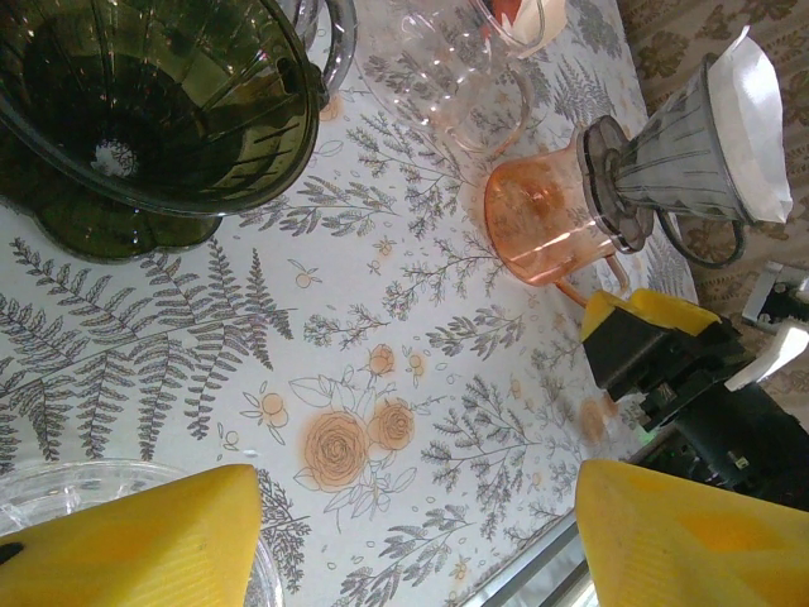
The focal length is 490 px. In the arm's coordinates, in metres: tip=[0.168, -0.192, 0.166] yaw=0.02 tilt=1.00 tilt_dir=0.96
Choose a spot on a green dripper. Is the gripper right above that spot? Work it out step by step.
Green dripper: at (139, 114)
Going straight down, the gripper lands at: (169, 470)
Gap right in the image ≈ -0.036 m
Gap up in the image ≈ 0.145 m
Image right, in the arm's axes = (cos(yaw), sin(yaw)) = (cos(0.02), sin(0.02)) = (1.000, 0.020)
Image up, in the arm's axes = (-sin(yaw), cos(yaw)) = (-0.020, 1.000)
Move = gap right × image right + gap up × image up = -0.036 × (1.000, 0.020) + 0.145 × (-0.020, 1.000) = (-0.039, 0.144) m
Goal = tip + move = (0.168, -0.192) + (-0.039, 0.144) = (0.129, -0.048) m
Distance to move = √((-0.039)² + 0.144²) = 0.149 m
Lined up (within 0.02 m)? 0.149 ≥ 0.02, so no
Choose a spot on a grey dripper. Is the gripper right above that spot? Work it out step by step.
Grey dripper: at (676, 154)
Going straight down, the gripper lands at: (169, 470)
Gap right in the image ≈ 0.206 m
Gap up in the image ≈ 0.165 m
Image right, in the arm's axes = (cos(yaw), sin(yaw)) = (cos(0.02), sin(0.02)) = (1.000, 0.020)
Image up, in the arm's axes = (-sin(yaw), cos(yaw)) = (-0.020, 1.000)
Move = gap right × image right + gap up × image up = 0.206 × (1.000, 0.020) + 0.165 × (-0.020, 1.000) = (0.203, 0.169) m
Goal = tip + move = (0.168, -0.192) + (0.203, 0.169) = (0.371, -0.023) m
Distance to move = √(0.203² + 0.169²) = 0.264 m
Lined up (within 0.02 m)? 0.264 ≥ 0.02, so no
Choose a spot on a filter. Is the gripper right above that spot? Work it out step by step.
Filter: at (754, 122)
Going straight down, the gripper lands at: (169, 470)
Gap right in the image ≈ 0.223 m
Gap up in the image ≈ 0.175 m
Image right, in the arm's axes = (cos(yaw), sin(yaw)) = (cos(0.02), sin(0.02)) = (1.000, 0.020)
Image up, in the arm's axes = (-sin(yaw), cos(yaw)) = (-0.020, 1.000)
Move = gap right × image right + gap up × image up = 0.223 × (1.000, 0.020) + 0.175 × (-0.020, 1.000) = (0.220, 0.179) m
Goal = tip + move = (0.168, -0.192) + (0.220, 0.179) = (0.388, -0.013) m
Distance to move = √(0.220² + 0.179²) = 0.284 m
Lined up (within 0.02 m)? 0.284 ≥ 0.02, so no
